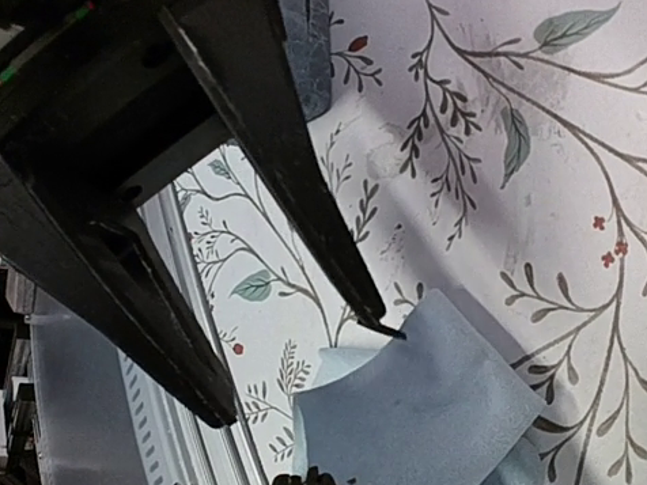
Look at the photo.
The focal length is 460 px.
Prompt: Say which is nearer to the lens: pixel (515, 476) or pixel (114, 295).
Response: pixel (114, 295)

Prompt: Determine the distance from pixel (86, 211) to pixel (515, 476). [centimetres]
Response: 13.7

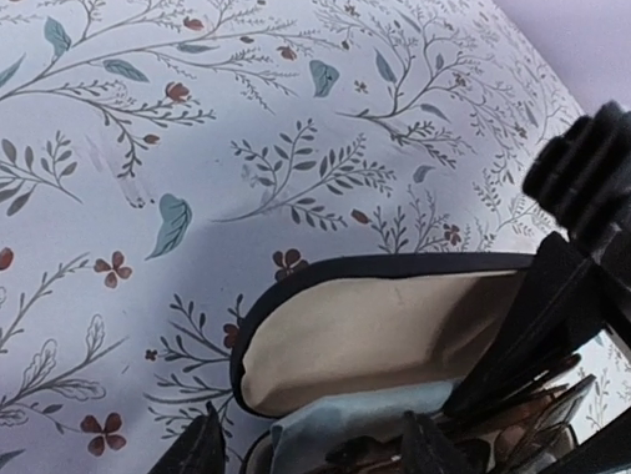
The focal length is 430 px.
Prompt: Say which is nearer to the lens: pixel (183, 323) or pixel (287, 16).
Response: pixel (183, 323)

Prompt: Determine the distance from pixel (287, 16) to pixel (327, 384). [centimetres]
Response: 21.5

